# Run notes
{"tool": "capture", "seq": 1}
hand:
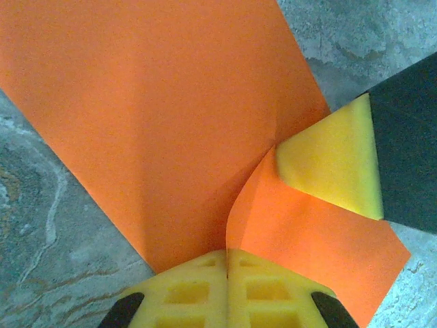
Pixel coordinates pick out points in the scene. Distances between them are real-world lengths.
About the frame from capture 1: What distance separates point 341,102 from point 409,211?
about 7.1 cm
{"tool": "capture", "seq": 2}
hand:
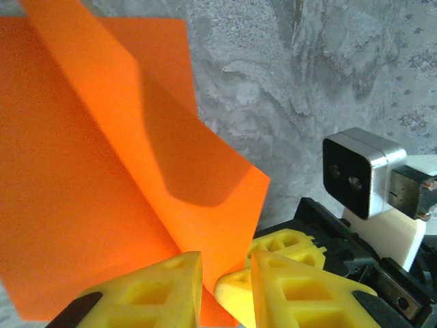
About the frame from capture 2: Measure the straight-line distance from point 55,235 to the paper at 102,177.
about 2.7 cm
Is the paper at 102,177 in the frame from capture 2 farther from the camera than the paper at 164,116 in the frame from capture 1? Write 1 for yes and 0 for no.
1
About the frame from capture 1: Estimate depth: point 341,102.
about 12.6 cm
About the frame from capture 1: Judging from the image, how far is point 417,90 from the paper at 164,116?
about 7.0 cm
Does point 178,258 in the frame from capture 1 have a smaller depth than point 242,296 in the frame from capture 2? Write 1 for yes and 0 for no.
1
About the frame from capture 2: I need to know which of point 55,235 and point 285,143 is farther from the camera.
point 285,143
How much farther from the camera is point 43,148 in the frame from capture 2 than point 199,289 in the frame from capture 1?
2.1 cm
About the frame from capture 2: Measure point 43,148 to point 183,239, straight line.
about 7.1 cm
